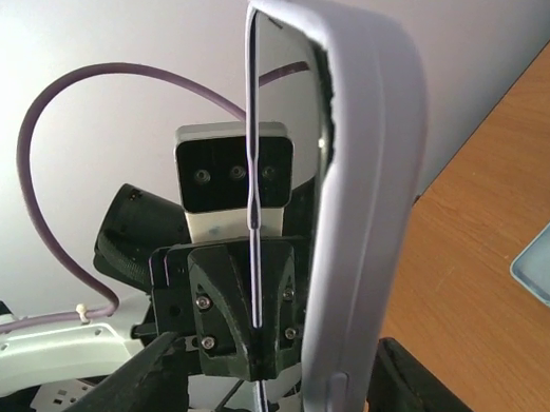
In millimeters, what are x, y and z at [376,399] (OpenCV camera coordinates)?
(20, 39, 82)

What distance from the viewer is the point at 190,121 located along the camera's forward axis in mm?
638

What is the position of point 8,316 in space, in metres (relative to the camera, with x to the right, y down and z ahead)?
(-0.261, 0.108, 0.400)

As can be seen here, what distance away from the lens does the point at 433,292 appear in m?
0.518

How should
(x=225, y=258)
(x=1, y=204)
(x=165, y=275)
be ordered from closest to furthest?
(x=225, y=258) → (x=165, y=275) → (x=1, y=204)

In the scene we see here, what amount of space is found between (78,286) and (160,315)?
0.594 m

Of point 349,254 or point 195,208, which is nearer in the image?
point 349,254

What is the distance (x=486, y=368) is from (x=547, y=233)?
0.152 meters

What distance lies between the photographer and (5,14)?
1.850ft

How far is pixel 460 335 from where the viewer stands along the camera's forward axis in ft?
1.467

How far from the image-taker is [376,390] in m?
0.082

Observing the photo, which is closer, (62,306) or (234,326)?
(234,326)

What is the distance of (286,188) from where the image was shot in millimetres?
217

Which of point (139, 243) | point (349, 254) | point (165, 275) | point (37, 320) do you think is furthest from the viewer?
point (37, 320)

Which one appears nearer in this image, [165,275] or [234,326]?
[234,326]

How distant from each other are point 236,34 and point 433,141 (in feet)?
1.225

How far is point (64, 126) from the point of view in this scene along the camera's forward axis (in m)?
0.622

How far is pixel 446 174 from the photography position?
634 millimetres

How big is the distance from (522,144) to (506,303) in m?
0.224

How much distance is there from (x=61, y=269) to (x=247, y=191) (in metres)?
0.631

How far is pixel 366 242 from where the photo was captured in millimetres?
61

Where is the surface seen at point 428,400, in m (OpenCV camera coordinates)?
(0.024, 0.031, 0.065)
